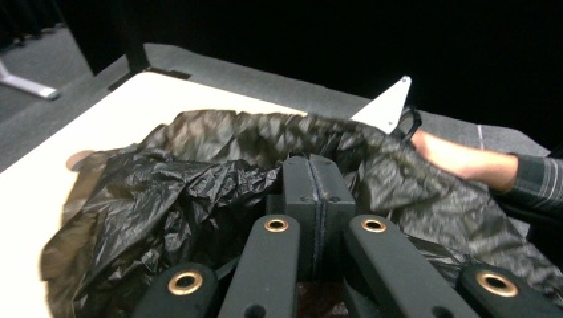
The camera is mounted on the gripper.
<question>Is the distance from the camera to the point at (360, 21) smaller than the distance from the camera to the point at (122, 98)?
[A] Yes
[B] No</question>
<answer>[B] No</answer>
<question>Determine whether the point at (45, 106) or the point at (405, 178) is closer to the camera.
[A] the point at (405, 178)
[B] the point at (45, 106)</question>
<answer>[A] the point at (405, 178)</answer>
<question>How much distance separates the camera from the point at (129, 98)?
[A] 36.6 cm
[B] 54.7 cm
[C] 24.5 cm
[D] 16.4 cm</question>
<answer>[B] 54.7 cm</answer>
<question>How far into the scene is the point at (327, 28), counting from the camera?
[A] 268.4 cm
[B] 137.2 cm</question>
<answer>[B] 137.2 cm</answer>
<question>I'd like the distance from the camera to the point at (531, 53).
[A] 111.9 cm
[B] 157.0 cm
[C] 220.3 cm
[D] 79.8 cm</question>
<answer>[A] 111.9 cm</answer>
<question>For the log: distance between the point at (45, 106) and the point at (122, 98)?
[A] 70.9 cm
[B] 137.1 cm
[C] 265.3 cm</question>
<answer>[B] 137.1 cm</answer>
